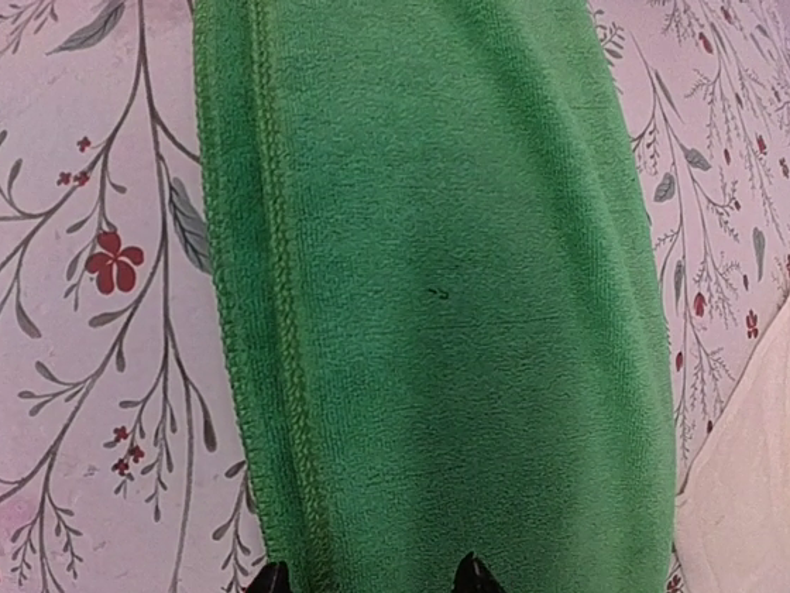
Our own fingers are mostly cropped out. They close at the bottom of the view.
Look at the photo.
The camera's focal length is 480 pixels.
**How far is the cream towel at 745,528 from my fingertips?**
24.7 cm, roughly.

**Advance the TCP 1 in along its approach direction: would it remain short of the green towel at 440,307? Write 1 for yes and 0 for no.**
1

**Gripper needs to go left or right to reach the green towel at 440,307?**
The answer is right.

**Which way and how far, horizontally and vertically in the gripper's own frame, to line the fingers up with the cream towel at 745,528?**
In the end effector's frame, pointing the fingers straight at the cream towel at 745,528 calls for a shift of 21.5 cm to the right and 9.7 cm down.

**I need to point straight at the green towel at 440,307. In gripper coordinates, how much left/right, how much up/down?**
Go 1.9 cm to the right and 3.9 cm up.

